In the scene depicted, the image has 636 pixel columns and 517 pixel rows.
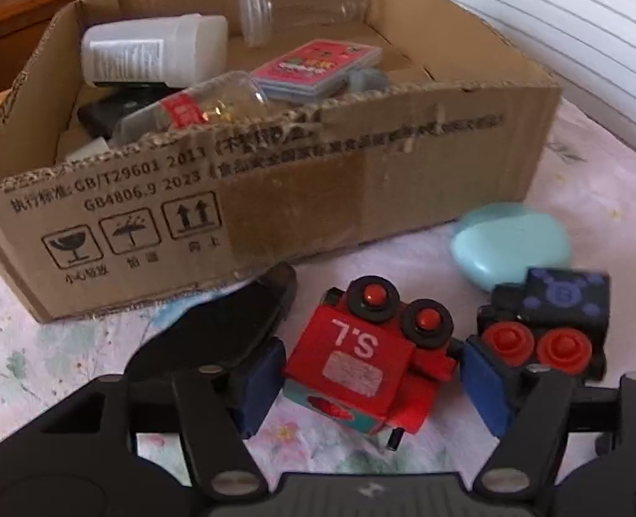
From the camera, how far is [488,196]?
205mm

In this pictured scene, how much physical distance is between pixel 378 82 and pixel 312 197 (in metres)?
0.067

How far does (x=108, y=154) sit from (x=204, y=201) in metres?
0.039

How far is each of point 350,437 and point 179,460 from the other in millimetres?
61

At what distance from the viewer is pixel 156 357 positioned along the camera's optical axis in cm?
15.9

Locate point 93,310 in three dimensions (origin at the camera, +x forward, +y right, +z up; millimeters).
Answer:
(180, -97, -23)

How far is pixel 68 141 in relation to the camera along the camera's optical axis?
23.6 cm

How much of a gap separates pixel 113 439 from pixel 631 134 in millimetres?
497

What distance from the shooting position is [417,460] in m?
0.147

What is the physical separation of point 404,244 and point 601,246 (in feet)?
0.355

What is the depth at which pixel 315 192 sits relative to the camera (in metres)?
0.171

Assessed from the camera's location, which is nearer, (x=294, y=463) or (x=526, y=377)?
(x=526, y=377)

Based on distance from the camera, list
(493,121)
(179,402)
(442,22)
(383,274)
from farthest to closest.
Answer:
(442,22), (383,274), (493,121), (179,402)

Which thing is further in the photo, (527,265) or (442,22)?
(442,22)

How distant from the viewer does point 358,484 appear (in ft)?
0.191

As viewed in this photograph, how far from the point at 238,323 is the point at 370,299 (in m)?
0.056

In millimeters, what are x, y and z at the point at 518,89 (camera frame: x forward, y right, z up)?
(161, 78, 67)

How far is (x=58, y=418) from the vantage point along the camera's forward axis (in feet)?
0.248

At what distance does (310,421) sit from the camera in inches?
6.19

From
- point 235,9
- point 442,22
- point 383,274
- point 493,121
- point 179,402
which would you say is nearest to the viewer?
point 179,402

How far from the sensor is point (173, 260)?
17.4cm

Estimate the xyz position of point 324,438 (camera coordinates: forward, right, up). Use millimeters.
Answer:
(153, 1, -63)

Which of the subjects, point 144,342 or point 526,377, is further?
point 144,342
